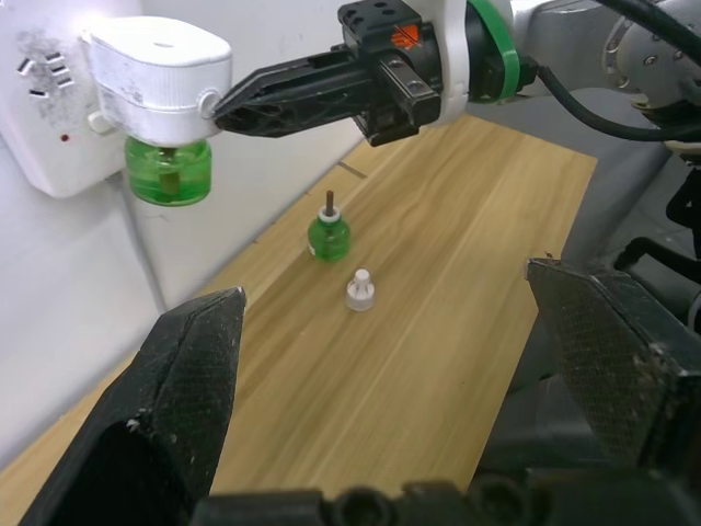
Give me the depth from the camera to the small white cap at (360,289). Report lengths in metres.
0.387 m.
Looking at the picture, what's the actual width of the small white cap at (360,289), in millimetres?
24 mm.
